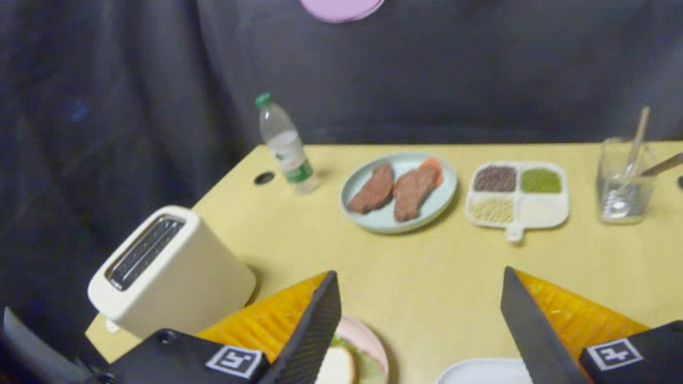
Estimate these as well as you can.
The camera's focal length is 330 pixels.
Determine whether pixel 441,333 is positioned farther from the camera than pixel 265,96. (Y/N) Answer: N.
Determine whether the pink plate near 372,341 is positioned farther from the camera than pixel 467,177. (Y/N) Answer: N.
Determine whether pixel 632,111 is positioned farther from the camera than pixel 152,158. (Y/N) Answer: N.
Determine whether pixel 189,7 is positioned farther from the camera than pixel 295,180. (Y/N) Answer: Y.
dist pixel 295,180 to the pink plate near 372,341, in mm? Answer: Looks like 406 mm.
